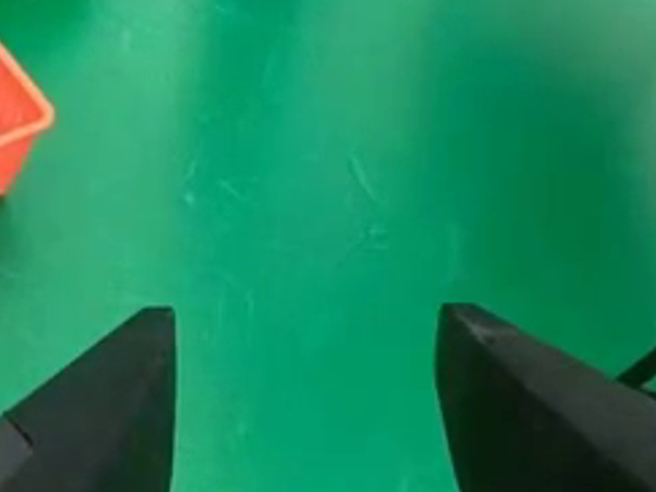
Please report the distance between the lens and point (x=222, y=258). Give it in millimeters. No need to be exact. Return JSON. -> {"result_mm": 395}
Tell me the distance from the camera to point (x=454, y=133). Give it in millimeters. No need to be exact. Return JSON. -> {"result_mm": 492}
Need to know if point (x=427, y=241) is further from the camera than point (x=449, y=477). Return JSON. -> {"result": true}
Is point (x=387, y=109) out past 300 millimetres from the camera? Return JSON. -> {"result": true}
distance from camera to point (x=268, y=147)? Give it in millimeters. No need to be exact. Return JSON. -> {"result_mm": 443}
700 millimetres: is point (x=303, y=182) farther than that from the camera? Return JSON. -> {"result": false}
